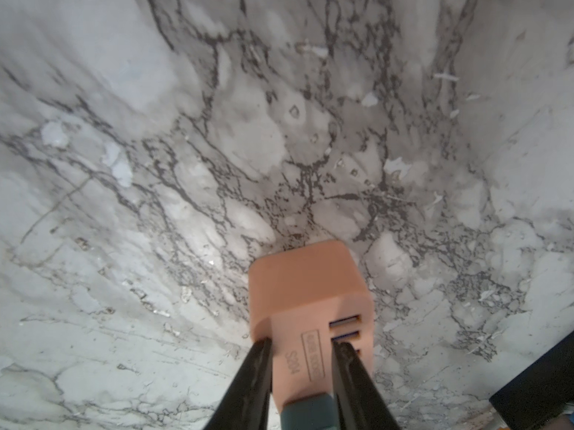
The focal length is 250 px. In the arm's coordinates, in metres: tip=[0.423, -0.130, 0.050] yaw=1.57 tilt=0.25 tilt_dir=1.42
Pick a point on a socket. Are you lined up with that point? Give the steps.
Socket: at (306, 289)
Spot straight below the gripper: (297, 345)
Offset right in the image ≈ 0.005 m
Offset up in the image ≈ 0.019 m
Image right, in the arm's axes = (cos(yaw), sin(yaw)) = (cos(1.57), sin(1.57)) = (0.001, 1.000)
Image up, in the arm's axes = (-sin(yaw), cos(yaw)) = (-1.000, 0.001)
Move = offset right × image right + offset up × image up = 0.005 × (0.001, 1.000) + 0.019 × (-1.000, 0.001) = (-0.019, 0.005) m
Goal = tip + move = (0.423, -0.130) + (-0.019, 0.005) = (0.404, -0.125) m
Length of the move = √((-0.019)² + 0.005²) = 0.01965 m
Lined up (within 0.02 m)? 0.01965 < 0.02, so yes
